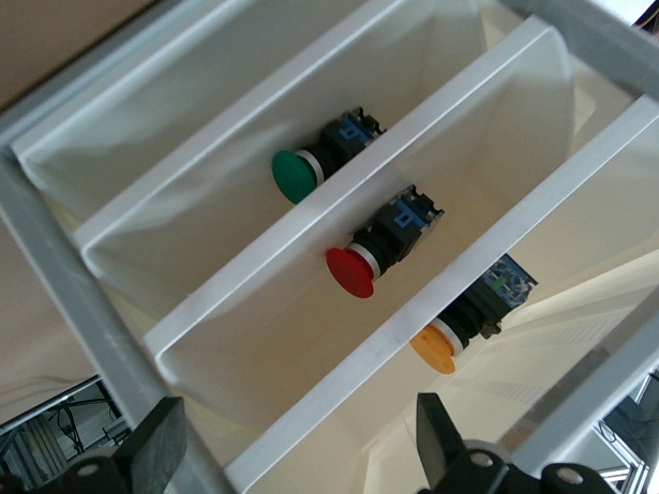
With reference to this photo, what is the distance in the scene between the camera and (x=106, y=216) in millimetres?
207

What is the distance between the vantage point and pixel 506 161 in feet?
0.988

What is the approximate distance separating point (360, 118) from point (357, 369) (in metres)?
0.178

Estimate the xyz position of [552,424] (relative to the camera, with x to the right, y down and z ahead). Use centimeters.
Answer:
(8.1, 6.4, 14.9)

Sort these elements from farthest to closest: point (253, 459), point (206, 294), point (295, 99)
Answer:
point (295, 99)
point (206, 294)
point (253, 459)

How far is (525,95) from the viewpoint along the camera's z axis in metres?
0.246

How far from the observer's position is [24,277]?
0.325m

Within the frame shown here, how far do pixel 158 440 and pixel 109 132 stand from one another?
0.192 metres

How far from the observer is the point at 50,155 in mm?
230

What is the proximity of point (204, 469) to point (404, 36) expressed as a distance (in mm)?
253

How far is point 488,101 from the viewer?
0.774 ft

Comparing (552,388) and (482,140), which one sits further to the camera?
(482,140)

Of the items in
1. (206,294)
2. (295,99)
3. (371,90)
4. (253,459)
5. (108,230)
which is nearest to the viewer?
(253,459)

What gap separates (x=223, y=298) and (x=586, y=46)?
0.215 metres

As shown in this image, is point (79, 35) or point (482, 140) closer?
point (79, 35)

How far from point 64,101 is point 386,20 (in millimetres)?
183

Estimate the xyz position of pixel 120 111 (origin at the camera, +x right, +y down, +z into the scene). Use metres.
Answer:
(-0.123, -0.080, 0.243)

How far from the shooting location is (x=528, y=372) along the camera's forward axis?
20.9 cm

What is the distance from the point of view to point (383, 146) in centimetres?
19.7

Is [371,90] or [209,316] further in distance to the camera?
[371,90]

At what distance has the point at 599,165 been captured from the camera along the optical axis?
18.9 centimetres

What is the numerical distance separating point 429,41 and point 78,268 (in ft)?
0.815

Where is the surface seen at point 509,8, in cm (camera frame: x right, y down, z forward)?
(9.7, -12.8, 22.1)
